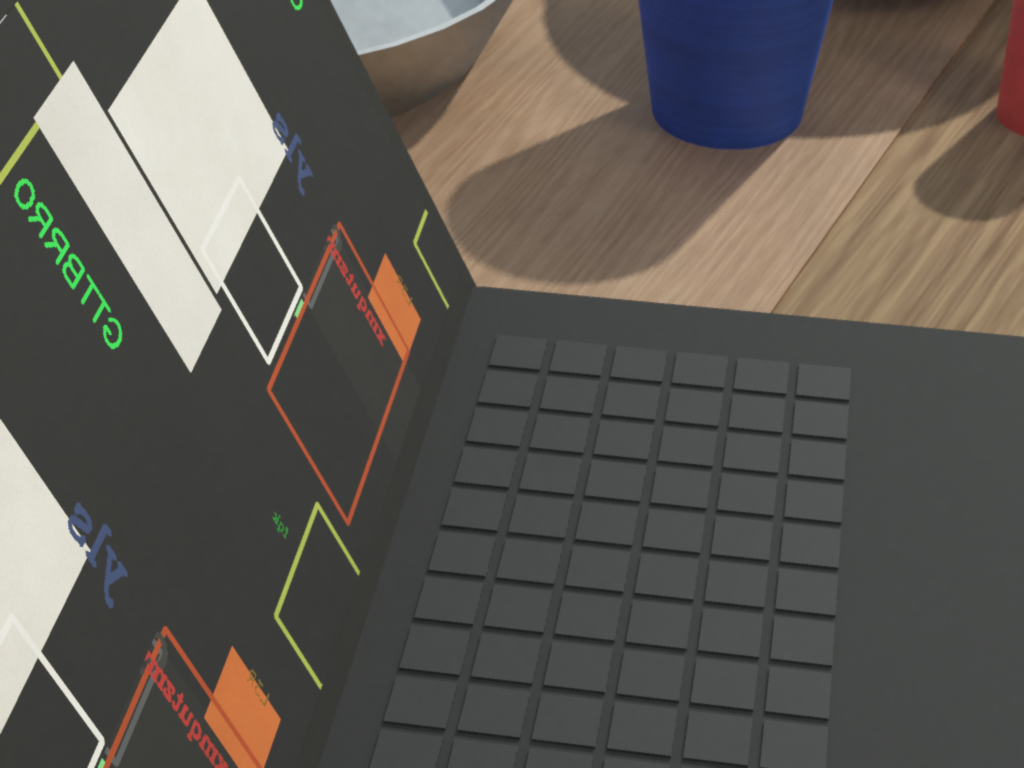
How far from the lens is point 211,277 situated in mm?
517

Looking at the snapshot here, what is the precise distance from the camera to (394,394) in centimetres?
60.0

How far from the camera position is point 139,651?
45.0cm

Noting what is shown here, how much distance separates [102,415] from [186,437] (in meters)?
0.034

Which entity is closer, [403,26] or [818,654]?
[818,654]

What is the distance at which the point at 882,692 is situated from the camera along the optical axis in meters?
0.530

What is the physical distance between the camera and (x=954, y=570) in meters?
0.567

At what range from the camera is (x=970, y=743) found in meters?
0.516

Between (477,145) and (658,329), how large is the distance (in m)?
0.147

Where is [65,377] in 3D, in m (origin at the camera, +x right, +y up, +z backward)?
(-0.097, 0.001, -0.448)

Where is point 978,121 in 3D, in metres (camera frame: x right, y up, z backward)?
(0.178, 0.100, -0.786)

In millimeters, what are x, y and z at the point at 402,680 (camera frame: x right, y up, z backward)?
(-28, -77, -533)

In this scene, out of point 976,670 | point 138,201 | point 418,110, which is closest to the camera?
point 138,201

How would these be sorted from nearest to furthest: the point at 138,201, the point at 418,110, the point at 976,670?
the point at 138,201 < the point at 976,670 < the point at 418,110

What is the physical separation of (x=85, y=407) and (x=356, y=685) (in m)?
0.121

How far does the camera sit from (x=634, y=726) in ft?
1.705

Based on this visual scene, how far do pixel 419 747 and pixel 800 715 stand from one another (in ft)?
0.317

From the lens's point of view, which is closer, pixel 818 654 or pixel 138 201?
pixel 138 201

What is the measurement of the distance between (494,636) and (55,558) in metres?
0.150

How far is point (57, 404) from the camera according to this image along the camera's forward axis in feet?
1.453

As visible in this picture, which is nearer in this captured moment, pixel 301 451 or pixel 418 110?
pixel 301 451

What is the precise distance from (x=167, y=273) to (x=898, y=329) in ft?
0.853

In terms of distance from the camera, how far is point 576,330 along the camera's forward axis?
2.154ft
